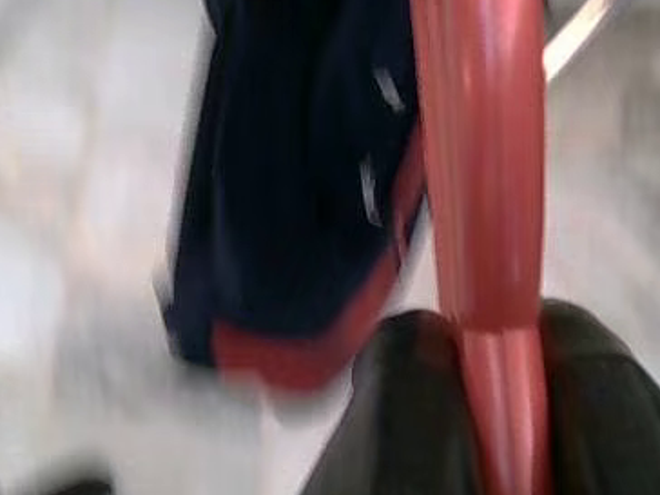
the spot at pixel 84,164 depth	97.4 cm.
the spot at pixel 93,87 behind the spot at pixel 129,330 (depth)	13.8 cm.
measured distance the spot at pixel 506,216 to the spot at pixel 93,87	103.3 cm.
